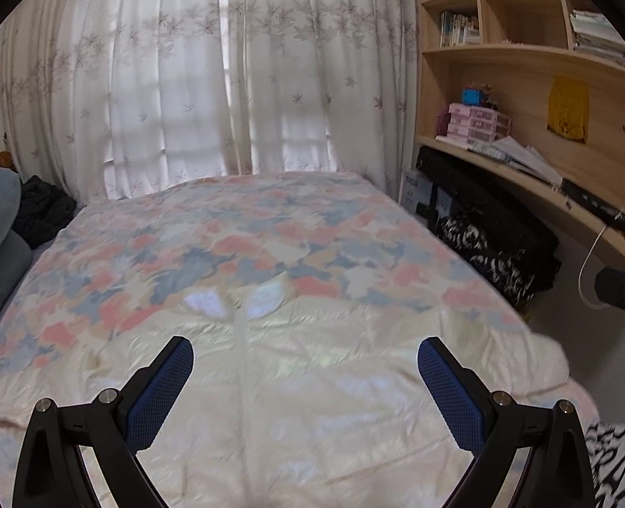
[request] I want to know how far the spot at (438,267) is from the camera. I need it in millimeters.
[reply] roughly 650 mm
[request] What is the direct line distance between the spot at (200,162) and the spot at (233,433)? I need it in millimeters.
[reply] roughly 1259 mm
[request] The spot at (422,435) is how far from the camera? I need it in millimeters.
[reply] roughly 280 mm
